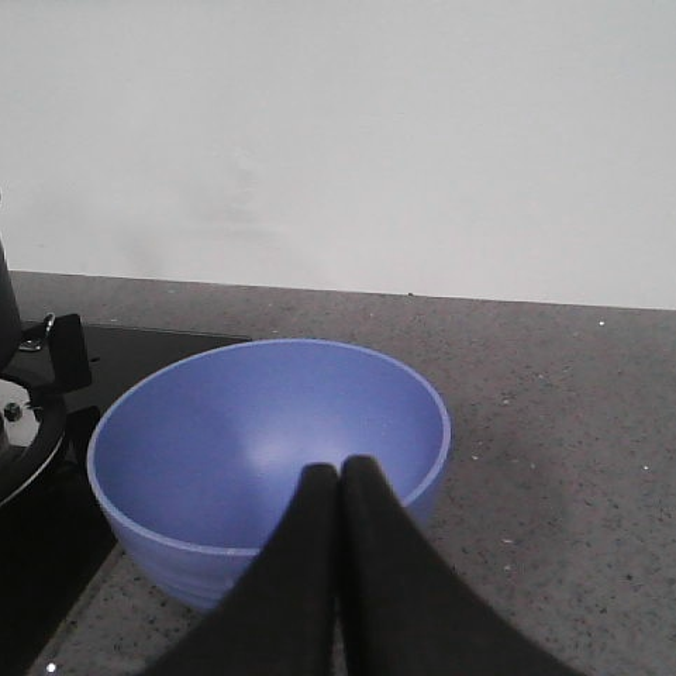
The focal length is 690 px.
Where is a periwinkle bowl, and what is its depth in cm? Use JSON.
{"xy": [197, 458], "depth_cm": 33.4}
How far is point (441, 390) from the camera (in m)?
0.449
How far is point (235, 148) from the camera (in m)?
0.553
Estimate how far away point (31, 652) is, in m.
0.278
